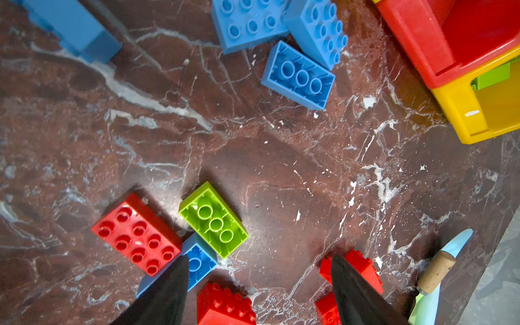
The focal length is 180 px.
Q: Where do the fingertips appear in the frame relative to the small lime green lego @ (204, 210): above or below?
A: In the frame, the fingertips are below the small lime green lego @ (204, 210).
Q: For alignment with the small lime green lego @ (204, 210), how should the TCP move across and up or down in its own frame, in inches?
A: The in-plane displacement from the gripper axis to the small lime green lego @ (204, 210) amounts to 1.9 inches to the left and 1.0 inches down.
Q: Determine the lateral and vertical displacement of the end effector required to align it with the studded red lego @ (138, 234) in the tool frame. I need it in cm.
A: In the end effector's frame, pointing the fingers straight at the studded red lego @ (138, 234) calls for a shift of 9.7 centimeters to the left and 2.8 centimeters down.
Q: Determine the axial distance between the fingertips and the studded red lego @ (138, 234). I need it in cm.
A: 4.8 centimeters ahead.
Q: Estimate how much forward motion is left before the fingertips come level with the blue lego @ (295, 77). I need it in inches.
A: I'd say 4.7 inches.
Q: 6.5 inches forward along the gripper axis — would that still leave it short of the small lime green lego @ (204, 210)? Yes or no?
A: No
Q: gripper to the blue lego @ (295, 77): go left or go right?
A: From what I can see, right.
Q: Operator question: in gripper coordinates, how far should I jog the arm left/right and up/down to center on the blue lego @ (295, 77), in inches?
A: The in-plane displacement from the gripper axis to the blue lego @ (295, 77) amounts to 1.4 inches to the right and 3.0 inches up.
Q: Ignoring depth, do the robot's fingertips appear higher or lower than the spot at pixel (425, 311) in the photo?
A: The robot's fingertips are higher in the photo.
